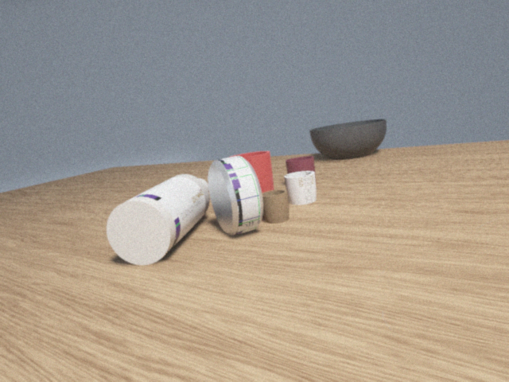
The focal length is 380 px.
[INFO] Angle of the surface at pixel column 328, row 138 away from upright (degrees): 7
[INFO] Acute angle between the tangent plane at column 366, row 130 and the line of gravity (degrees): 4
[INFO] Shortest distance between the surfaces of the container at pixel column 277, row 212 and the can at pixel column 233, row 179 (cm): 1.6
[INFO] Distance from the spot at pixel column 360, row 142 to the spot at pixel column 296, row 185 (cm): 34.1
